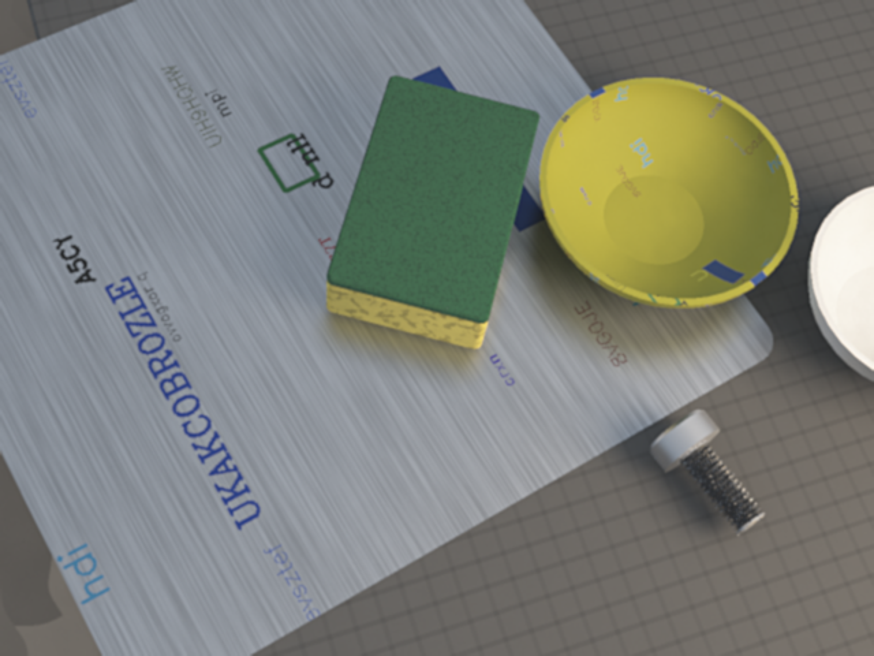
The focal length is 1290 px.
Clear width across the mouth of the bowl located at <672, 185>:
0.117 m
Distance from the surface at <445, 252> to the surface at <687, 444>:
0.136 m
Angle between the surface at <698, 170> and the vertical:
61 deg
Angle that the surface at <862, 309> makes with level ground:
0 deg
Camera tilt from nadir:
25 deg
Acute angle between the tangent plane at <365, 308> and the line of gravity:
0 deg
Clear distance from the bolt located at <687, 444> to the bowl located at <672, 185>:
0.047 m
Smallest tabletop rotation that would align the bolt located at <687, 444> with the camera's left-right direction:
55 deg
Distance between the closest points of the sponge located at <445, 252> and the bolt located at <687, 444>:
0.089 m
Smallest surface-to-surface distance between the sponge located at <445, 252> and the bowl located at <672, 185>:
0.005 m
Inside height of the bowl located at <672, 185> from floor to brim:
0.031 m
